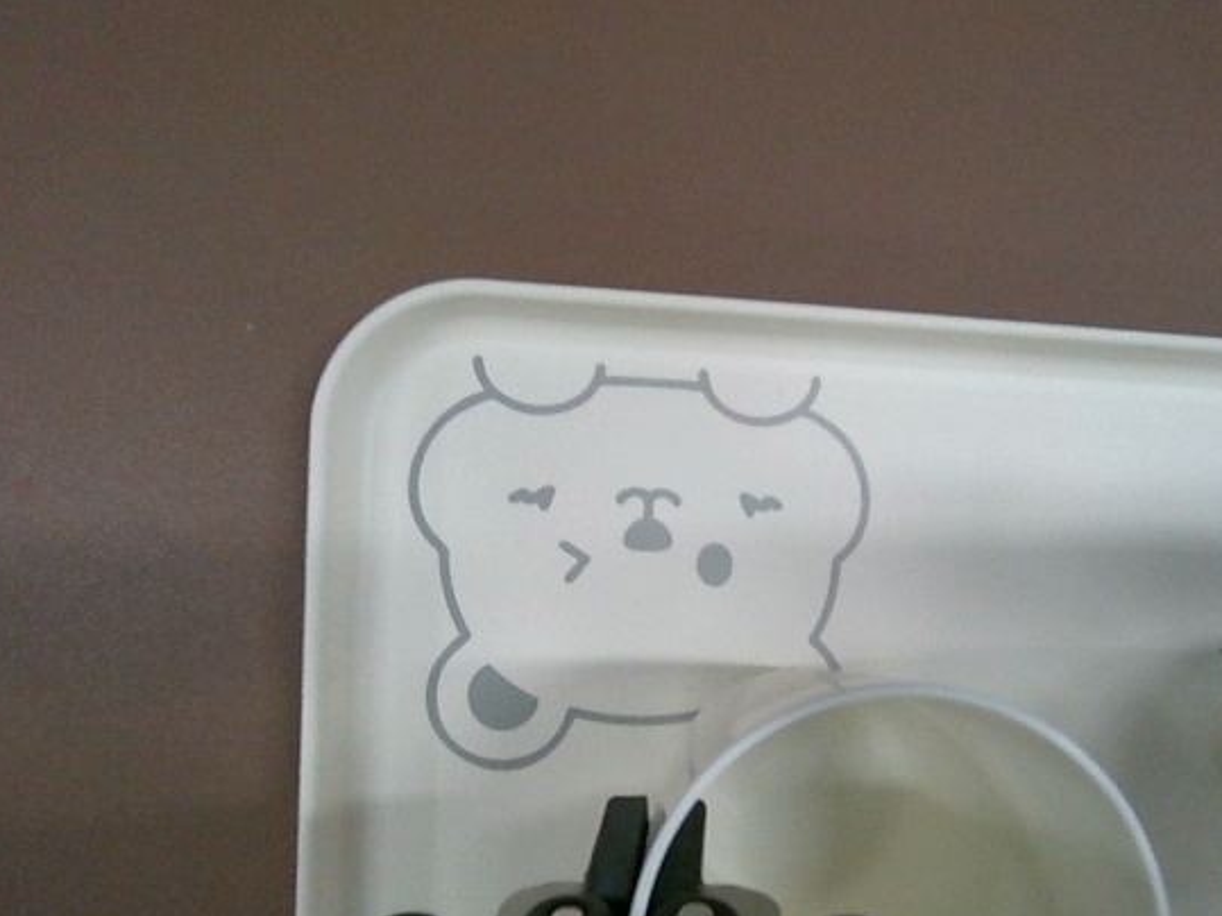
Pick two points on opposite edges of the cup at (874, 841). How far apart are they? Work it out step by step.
Physical span ≈ 8.3 cm
Edges: (674, 798), (1166, 904)
Span in pixels = √((1166 − 674)² + (904 − 798)²) = 503 px
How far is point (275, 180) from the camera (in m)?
0.189
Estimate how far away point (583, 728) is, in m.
0.195
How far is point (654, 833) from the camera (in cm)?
15.5
